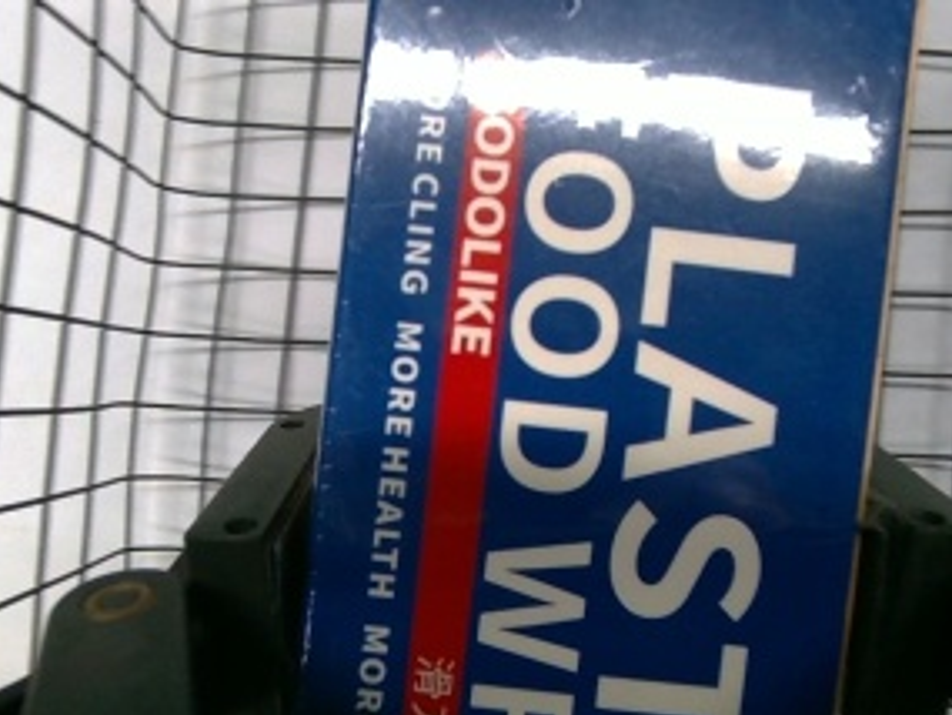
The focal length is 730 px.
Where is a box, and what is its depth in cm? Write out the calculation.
Pixel: (616, 275)
Edges: (332, 371), (870, 427)
Size in the image = sqrt((870 - 332)^2 + (427 - 371)^2) = 541 px
Physical size: about 4.9 cm
Depth = focal length * physical size / size in the image = 730 * 4.9 / 541 = 6.6 cm
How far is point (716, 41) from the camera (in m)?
0.06
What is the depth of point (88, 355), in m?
0.14
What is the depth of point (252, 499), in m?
0.08
